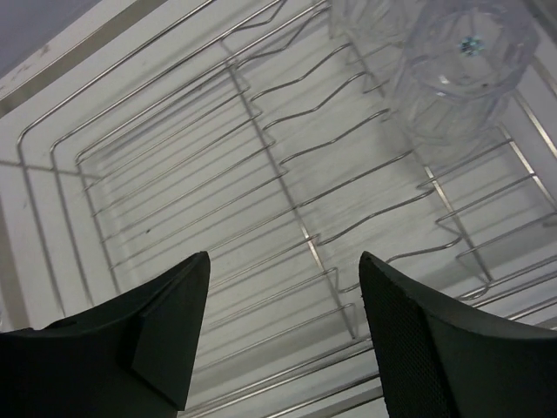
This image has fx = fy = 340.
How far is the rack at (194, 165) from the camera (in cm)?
33.0
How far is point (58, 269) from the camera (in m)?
0.381
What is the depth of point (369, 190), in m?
0.298
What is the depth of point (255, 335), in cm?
31.0
